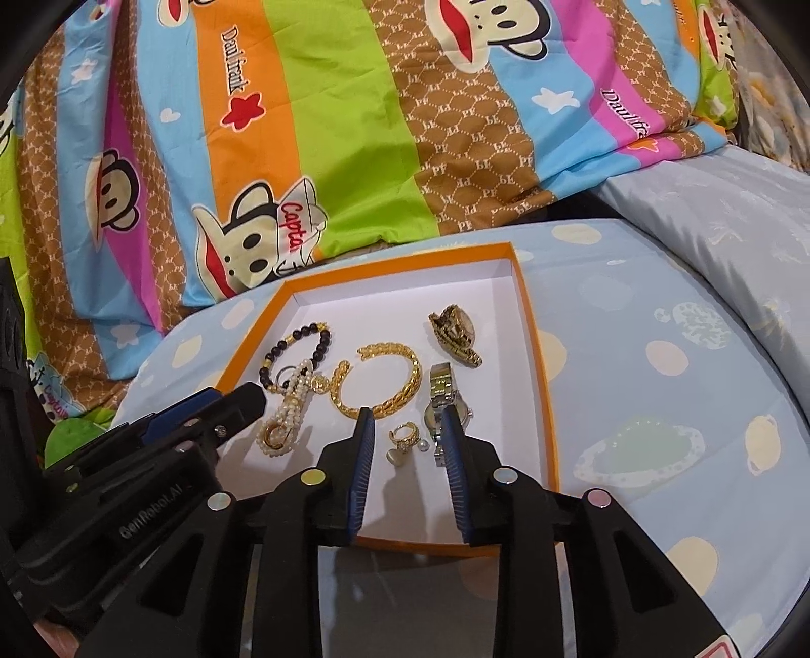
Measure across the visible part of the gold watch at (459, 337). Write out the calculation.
Physical size: about 2.4 cm
Edge pixels: (441, 346), (475, 331)
Apparent size = sqrt((475 - 441)^2 + (346 - 331)^2) = 37 px
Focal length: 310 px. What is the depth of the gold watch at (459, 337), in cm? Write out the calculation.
Depth = focal length * physical size / apparent size = 310 * 2.4 / 37 = 20.1 cm
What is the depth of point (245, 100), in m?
0.313
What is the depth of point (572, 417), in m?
0.143
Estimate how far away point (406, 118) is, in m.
0.331
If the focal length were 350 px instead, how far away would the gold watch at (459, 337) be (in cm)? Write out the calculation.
Depth = focal length * physical size / apparent size = 350 * 2.4 / 37 = 22.7 cm
